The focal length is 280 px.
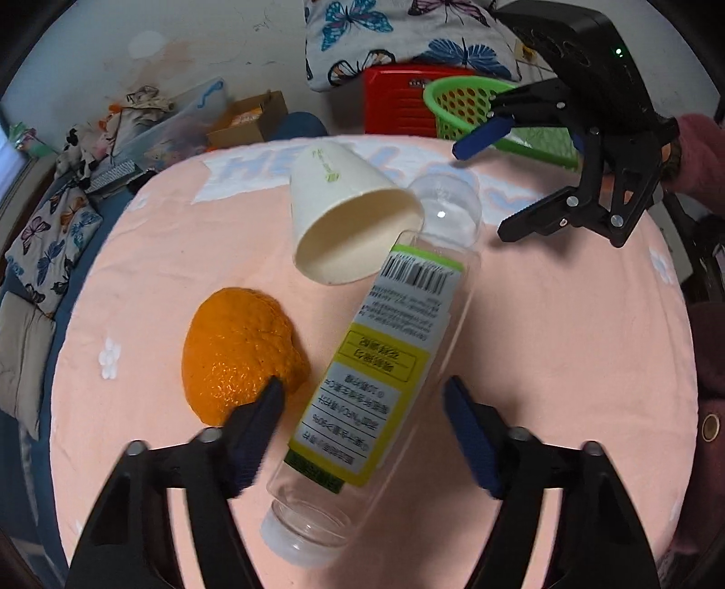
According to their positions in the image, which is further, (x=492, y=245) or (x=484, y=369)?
(x=492, y=245)

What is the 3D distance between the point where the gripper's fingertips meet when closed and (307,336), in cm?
5.3

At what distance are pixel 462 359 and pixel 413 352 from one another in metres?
0.064

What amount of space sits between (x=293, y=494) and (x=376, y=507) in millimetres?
62

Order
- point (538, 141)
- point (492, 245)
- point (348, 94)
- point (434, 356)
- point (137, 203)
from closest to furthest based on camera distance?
point (434, 356) → point (492, 245) → point (137, 203) → point (538, 141) → point (348, 94)

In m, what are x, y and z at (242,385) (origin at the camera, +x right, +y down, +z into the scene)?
(-0.059, 0.038, 0.125)

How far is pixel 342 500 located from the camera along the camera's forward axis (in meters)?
0.083

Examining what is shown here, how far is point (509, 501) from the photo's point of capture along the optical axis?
0.047 metres

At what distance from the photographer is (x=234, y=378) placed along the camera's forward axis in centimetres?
12.6

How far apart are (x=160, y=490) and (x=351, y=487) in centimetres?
6.6

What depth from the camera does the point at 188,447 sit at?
0.208 ft

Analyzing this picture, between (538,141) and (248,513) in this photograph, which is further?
(538,141)

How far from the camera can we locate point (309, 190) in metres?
0.142

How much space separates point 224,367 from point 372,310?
0.266 feet

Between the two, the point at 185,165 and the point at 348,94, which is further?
the point at 348,94

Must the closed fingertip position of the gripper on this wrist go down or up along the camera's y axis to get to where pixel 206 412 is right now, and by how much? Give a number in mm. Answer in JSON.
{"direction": "down", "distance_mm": 21}

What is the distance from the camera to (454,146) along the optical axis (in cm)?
18.9

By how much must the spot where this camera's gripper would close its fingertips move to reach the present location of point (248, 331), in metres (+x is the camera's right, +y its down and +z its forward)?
(-0.060, -0.022, 0.009)

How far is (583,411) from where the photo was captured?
0.125 meters

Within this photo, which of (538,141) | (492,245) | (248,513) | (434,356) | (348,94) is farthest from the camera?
(348,94)

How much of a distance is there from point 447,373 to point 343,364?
2.86 inches

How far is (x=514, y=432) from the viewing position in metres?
0.072

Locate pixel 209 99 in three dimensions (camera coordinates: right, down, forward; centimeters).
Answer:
(-52.9, -72.1, 65.3)

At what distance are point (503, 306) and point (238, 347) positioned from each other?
0.158 metres

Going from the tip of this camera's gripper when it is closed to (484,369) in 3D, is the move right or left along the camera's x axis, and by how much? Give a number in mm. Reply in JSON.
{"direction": "right", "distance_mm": 70}

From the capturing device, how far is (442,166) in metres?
0.222

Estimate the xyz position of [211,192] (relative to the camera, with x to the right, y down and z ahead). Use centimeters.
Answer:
(-16.0, -12.3, 24.8)
